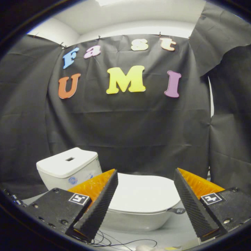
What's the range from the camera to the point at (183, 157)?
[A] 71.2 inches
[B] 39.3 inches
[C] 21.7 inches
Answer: B
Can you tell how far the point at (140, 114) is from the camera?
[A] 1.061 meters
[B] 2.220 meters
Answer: A
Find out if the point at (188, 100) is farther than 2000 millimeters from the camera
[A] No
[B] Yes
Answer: A
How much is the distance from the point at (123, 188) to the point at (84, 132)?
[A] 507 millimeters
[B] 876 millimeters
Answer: B
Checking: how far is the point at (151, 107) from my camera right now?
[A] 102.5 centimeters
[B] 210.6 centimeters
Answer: A
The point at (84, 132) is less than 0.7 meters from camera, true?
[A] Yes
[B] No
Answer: B
